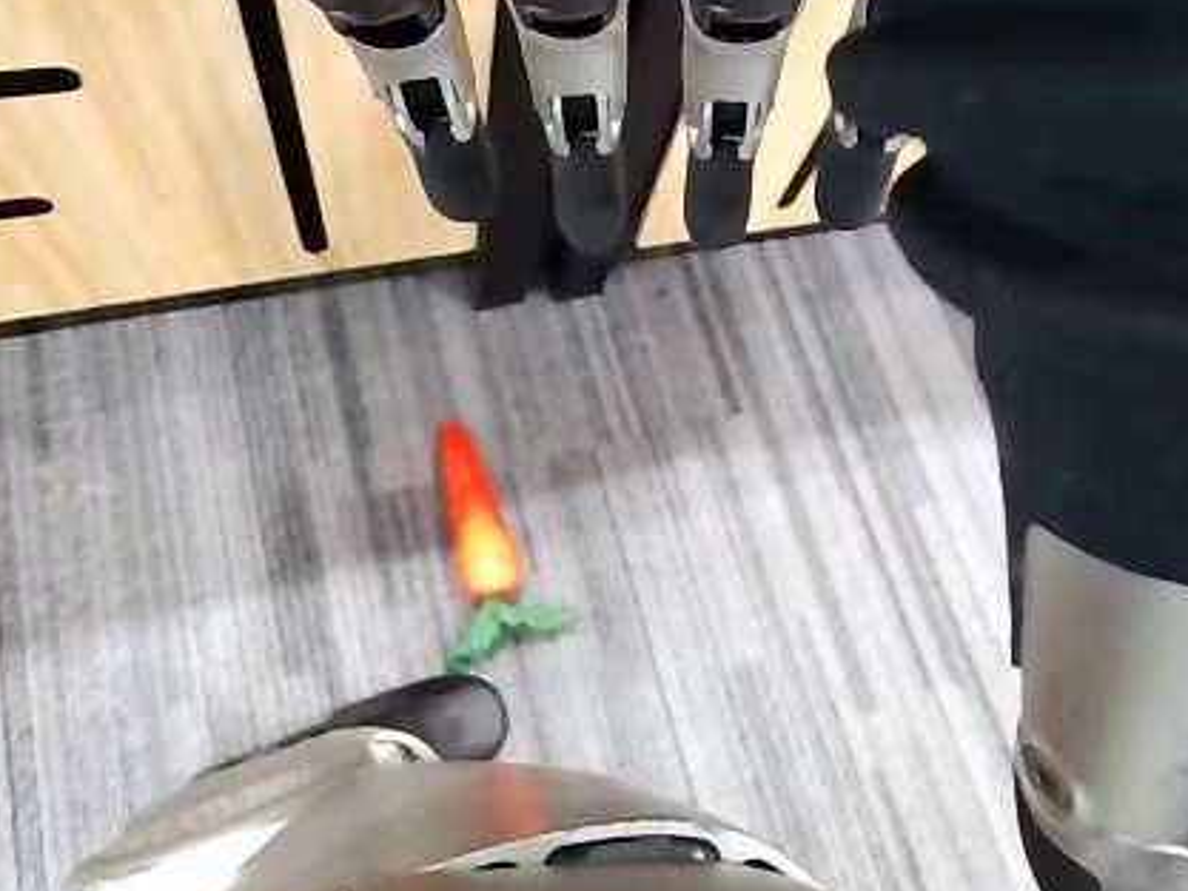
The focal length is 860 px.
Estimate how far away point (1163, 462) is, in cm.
6.8
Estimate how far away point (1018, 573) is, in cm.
8.9
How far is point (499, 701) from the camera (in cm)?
61.1
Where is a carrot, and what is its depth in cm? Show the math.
Position in the image: (485, 556)
Edges: (460, 425), (495, 598)
Apparent span = sqrt((495 - 460)^2 + (598 - 425)^2) = 177 px
Physical span ≈ 14.1 cm
Depth = focal length * physical span / apparent span = 860 * 14.1 / 177 = 68.5 cm
